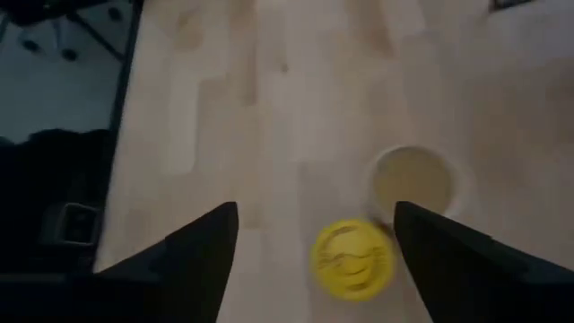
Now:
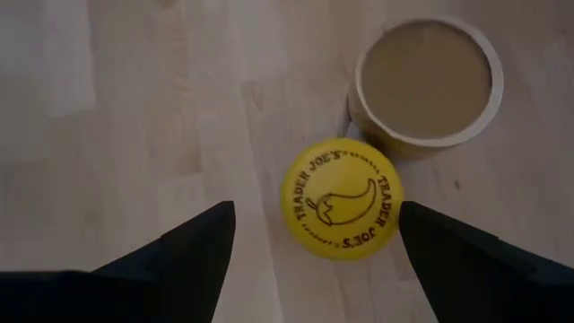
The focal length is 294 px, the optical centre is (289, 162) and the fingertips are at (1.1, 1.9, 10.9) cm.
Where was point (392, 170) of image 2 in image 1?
[386, 243]
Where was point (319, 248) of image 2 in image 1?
[334, 288]
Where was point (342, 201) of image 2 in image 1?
[351, 259]
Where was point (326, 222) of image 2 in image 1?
[339, 271]
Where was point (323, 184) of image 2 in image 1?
[340, 246]
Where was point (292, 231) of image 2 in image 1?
[317, 276]
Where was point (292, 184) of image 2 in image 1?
[319, 244]
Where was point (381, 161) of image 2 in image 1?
[380, 236]
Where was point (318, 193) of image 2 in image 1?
[335, 252]
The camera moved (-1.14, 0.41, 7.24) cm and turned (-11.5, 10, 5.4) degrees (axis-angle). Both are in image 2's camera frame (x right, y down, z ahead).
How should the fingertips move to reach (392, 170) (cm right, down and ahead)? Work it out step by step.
Same point in image 1: (386, 243)
Lens distortion: small
Without the rotation = (386, 243) rotated by (11.5, -10, -5.4) degrees = (333, 174)
Shift in x = 333 - 392 = -59 px
Pixels from centre = 333 - 289 = 44 px
Depth = (focal length * move right - pixels from centre * move ahead) / shift = (294 * (-1.14) - 44 * 7.24) / (-59) = (-335.16 - 318.56) / (-59) = -653.72 / (-59) = 11.1 cm
Right of the camera = (x - centre x) * depth / focal length = (392 - 289) * 11.1 / 294 = 3.9 cm
Down from the camera = (y - centre y) * depth / focal length = (170 - 162) * 11.1 / 294 = 0.3 cm
Offset = (right, down, depth) - fingertips = (3.9, 0.3, 11.1) - (1.1, 1.9, 10.9) = (2.8, -1.6, 0.2) cm
Would the fingertips close on that exact spot? maybe
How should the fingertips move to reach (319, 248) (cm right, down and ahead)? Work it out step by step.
Same point in image 1: (334, 288)
Lens distortion: small
Without the rotation = (334, 288) rotated by (11.5, -10, -5.4) degrees = (289, 220)
Shift in x = 289 - 319 = -30 px
Pixels from centre = 289 - 289 = 0 px
Depth = (focal length * move right - pixels from centre * move ahead) / shift = (294 * (-1.14) - 0 * 7.24) / (-30) = (-335.16 - 0) / (-30) = -335.16 / (-30) = 11.2 cm
Right of the camera = (x - centre x) * depth / focal length = (319 - 289) * 11.2 / 294 = 1.1 cm
Down from the camera = (y - centre y) * depth / focal length = (248 - 162) * 11.2 / 294 = 3.3 cm
Offset = (right, down, depth) - fingertips = (1.1, 3.3, 11.2) - (1.1, 1.9, 10.9) = (0.0, 1.4, 0.3) cm
Would the fingertips close on that exact spot? maybe
